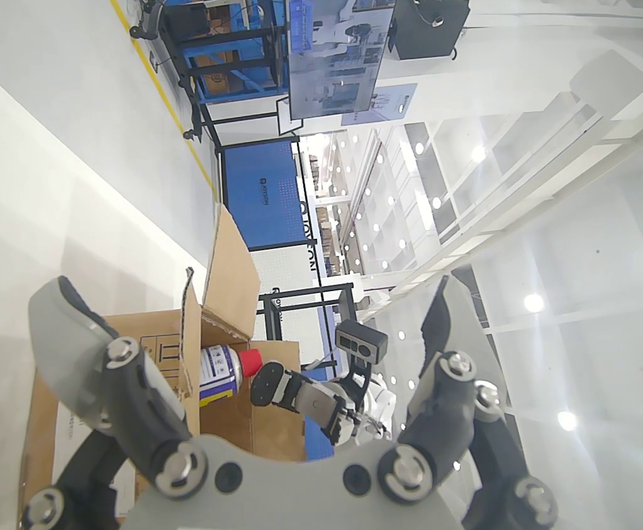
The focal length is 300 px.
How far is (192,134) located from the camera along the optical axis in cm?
273.5

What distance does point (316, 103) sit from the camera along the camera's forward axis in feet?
9.476

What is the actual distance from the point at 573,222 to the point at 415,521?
5.758 metres

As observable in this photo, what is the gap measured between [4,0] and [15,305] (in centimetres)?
141.7

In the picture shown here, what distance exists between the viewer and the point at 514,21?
3.163 metres

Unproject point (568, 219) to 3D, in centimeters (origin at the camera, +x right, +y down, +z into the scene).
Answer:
(359.3, -66.8, 453.9)

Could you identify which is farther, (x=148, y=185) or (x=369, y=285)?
(x=369, y=285)

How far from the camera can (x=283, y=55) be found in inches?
99.21

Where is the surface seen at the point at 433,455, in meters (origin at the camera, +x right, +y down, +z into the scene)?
(0.023, 0.039, 0.063)

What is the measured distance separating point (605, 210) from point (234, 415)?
556.3cm

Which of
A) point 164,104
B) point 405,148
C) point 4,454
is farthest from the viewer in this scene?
point 405,148

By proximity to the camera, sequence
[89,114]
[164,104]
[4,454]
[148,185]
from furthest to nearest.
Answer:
1. [164,104]
2. [148,185]
3. [89,114]
4. [4,454]

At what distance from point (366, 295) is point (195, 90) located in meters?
4.813

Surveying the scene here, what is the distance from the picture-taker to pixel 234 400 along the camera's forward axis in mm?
524

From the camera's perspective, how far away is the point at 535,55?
3182 mm

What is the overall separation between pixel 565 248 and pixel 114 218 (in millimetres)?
5629

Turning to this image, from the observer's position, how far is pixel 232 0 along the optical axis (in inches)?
87.23

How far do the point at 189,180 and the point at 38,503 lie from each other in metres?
2.990

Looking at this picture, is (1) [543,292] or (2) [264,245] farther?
(1) [543,292]

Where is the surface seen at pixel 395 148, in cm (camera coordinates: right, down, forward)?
(134.3, -212.9, 559.6)

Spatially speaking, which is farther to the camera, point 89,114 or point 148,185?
point 148,185

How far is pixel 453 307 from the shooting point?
0.343 feet

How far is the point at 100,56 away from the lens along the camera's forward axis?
1444 millimetres
